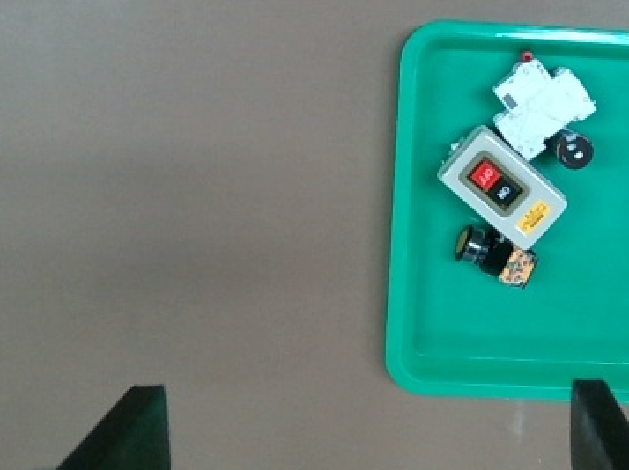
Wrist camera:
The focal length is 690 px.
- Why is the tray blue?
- It's actually green.
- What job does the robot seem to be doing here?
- Probably picking or sorting electrical parts.
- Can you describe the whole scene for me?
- A shallow tray with raised edges sits on a plain brownish-grey surface, holding a small group of electrical parts, including a grey box with red and black buttons, a white breaker-like part and round black pieces. The rest of the surface in view is empty. Two dark gripper fingers show at the bottom corners.
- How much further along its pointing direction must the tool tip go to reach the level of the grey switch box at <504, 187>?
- 39.6 cm
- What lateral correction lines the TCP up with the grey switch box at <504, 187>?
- 8.2 cm to the right
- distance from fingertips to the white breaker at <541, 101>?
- 42.8 cm
